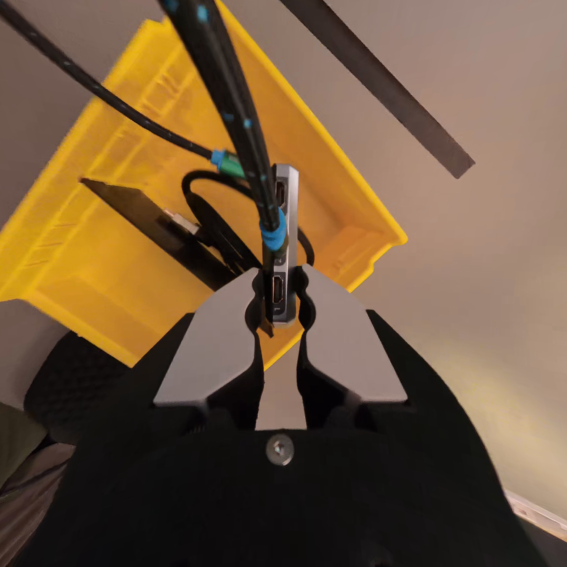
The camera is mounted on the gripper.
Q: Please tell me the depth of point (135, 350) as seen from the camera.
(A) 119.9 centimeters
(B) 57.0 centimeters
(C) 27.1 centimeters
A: C
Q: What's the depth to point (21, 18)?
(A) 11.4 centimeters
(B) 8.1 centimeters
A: A
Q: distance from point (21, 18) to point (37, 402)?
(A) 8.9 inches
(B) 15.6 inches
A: B
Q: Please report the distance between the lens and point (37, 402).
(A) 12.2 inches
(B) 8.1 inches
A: A
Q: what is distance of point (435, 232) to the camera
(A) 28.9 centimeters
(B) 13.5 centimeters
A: A
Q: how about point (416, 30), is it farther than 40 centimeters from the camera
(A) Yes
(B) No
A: B
